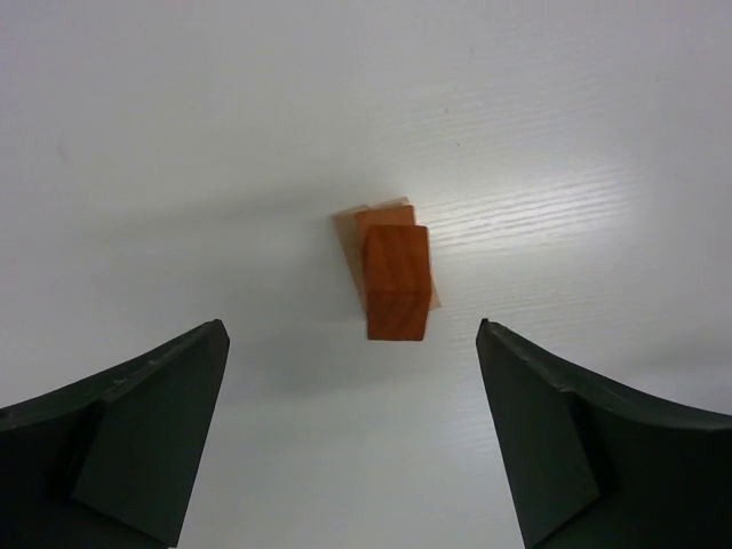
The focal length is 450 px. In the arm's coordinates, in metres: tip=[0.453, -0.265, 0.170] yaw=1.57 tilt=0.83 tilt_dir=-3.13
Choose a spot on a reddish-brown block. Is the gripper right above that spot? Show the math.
Reddish-brown block: at (397, 275)
Going straight down, the gripper lands at: (361, 294)
Gap right in the picture ≈ 0.020 m
Gap up in the picture ≈ 0.015 m
Picture right, in the arm's axes = (cos(yaw), sin(yaw)) = (cos(1.57), sin(1.57)) = (0.001, 1.000)
Picture up, in the arm's axes = (-sin(yaw), cos(yaw)) = (-1.000, 0.001)
Move = gap right * picture right + gap up * picture up = 0.020 * (0.001, 1.000) + 0.015 * (-1.000, 0.001) = (-0.015, 0.020) m
New position = tip + move = (0.453, -0.265) + (-0.015, 0.020) = (0.438, -0.245) m
Distance to move = sqrt((-0.015)^2 + 0.020^2) = 0.025 m
Lined up (within 0.02 m)? 0.025 >= 0.02, so no
